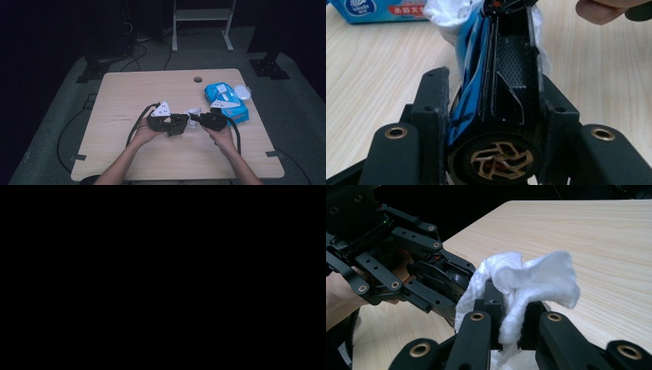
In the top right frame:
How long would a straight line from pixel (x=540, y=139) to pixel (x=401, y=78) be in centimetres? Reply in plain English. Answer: From pixel (x=540, y=139) to pixel (x=401, y=78) it is 20.6 centimeters.
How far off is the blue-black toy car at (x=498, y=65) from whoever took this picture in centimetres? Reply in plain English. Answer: The depth of the blue-black toy car at (x=498, y=65) is 8.0 centimeters.
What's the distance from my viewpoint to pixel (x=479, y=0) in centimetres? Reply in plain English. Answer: The camera sees pixel (x=479, y=0) at a depth of 10.0 centimeters.
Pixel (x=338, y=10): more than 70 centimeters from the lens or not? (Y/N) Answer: N
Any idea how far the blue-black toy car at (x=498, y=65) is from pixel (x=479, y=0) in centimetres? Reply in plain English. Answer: Taking depth into account, the blue-black toy car at (x=498, y=65) and pixel (x=479, y=0) are 3.4 centimeters apart.
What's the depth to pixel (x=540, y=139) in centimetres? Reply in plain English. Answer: In camera coordinates, pixel (x=540, y=139) has a depth of 7.8 centimeters.
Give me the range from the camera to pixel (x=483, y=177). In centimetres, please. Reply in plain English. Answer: The camera is separated from pixel (x=483, y=177) by 8.2 centimeters.
